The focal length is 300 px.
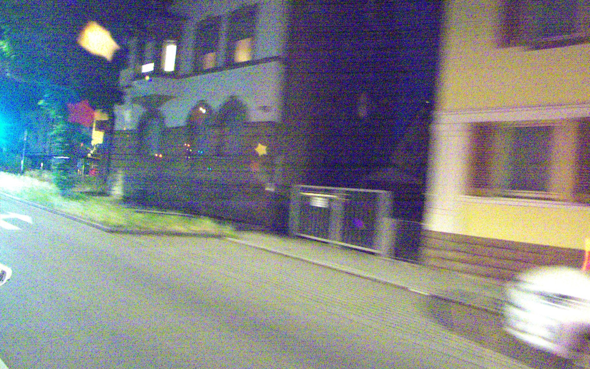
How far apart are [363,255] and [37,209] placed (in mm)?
9458

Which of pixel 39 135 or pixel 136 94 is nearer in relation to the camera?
pixel 136 94

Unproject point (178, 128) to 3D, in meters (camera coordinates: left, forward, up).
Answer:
(4.62, 11.86, 2.41)

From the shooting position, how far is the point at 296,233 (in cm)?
893

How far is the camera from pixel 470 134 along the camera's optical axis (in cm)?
671

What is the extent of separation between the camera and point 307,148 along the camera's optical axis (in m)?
11.6

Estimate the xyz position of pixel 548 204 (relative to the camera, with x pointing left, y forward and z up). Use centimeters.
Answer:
(-496, 597, -22)

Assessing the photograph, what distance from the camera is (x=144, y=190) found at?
13.1 m

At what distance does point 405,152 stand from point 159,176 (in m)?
26.6

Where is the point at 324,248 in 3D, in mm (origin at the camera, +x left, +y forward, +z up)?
(-724, 7880, -1389)

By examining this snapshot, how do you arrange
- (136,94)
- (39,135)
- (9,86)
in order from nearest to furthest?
(136,94), (9,86), (39,135)

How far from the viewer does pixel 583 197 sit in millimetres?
5620

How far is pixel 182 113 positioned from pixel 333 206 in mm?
7303

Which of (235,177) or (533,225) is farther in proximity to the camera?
(235,177)

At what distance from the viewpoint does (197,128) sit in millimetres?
11586

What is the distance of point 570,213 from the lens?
228 inches

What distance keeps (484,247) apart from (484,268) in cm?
43

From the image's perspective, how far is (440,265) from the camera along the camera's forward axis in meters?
6.85

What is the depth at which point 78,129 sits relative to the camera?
10890mm

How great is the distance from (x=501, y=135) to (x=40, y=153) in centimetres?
5528

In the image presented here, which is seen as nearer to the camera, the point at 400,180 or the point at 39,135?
the point at 400,180

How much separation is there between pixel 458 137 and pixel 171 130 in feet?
33.3

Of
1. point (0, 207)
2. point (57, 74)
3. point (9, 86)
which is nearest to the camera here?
point (0, 207)
